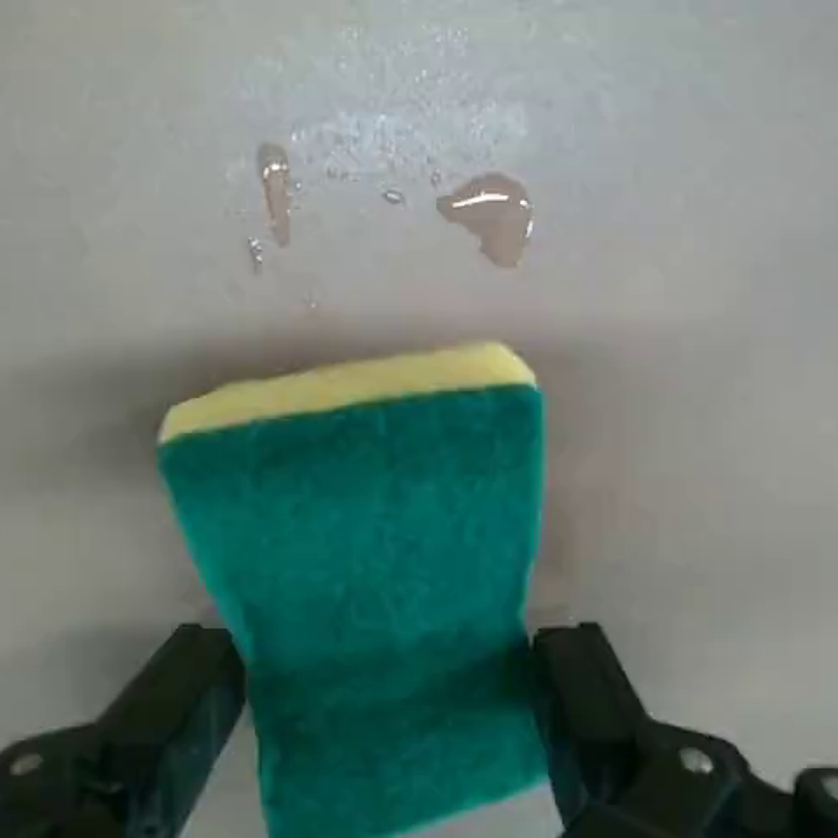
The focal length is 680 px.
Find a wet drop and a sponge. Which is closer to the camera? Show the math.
Wet drop: pixel (493, 208), depth ≈ 14.6 cm
Sponge: pixel (357, 501), depth ≈ 12.0 cm
Depths: 12.0 < 14.6
Closer to the camera: sponge
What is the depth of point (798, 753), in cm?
18.8
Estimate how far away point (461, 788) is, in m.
0.14
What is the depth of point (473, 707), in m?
0.14
